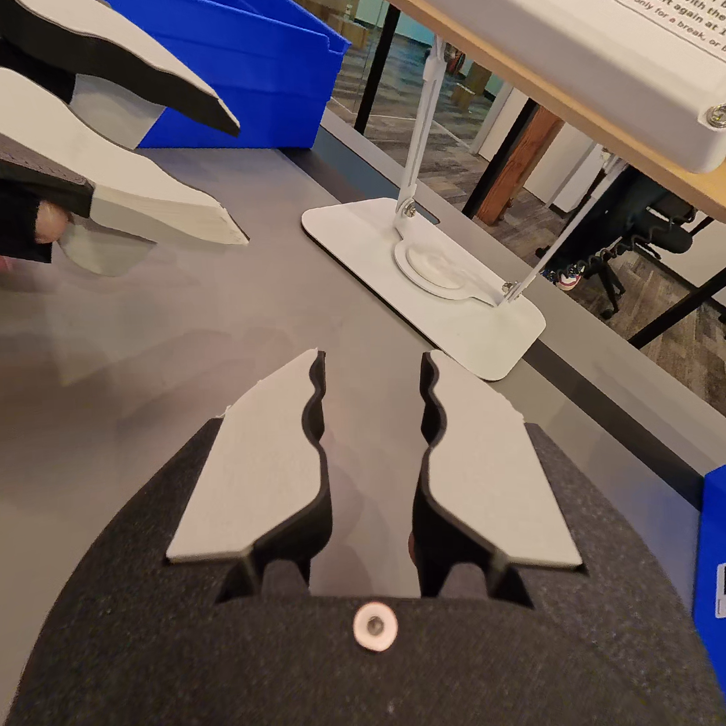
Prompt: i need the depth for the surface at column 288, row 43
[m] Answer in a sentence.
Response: In camera coordinates, the surface at column 288, row 43 has a depth of 0.321 metres.

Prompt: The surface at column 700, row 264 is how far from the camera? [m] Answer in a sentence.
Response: Relative to the camera, the surface at column 700, row 264 sits at a depth of 3.275 metres.

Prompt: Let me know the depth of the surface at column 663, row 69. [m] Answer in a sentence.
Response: The picture puts the surface at column 663, row 69 at a depth of 0.171 metres.

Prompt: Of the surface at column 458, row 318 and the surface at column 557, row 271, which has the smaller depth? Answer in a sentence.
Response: Between the surface at column 557, row 271 and the surface at column 458, row 318, the nearer to the camera turns out to be the surface at column 458, row 318.

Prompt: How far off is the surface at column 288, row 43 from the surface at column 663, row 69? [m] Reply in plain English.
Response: Straight-line distance, the surface at column 663, row 69 to the surface at column 288, row 43: 0.287 metres.

